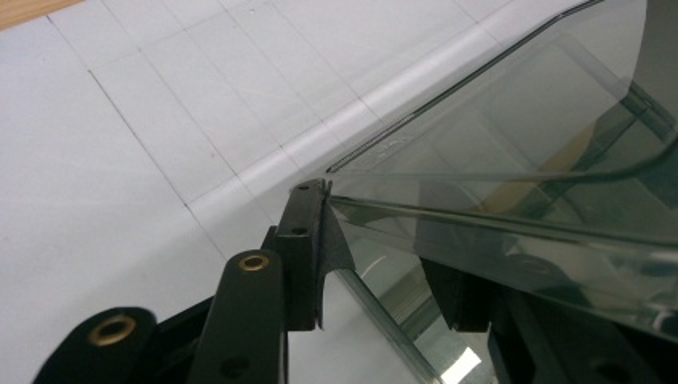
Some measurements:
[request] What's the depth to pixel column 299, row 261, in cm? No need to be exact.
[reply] It's about 8 centimeters away.
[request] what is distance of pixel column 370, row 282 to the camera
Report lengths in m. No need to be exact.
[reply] 0.18 meters.
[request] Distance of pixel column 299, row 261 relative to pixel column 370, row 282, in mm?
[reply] It comes to 108 millimeters.
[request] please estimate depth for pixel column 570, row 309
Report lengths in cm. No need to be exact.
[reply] Pixel column 570, row 309 sits about 6 centimeters away.
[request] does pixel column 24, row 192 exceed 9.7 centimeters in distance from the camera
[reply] Yes
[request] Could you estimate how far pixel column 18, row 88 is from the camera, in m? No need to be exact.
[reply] 0.19 meters.
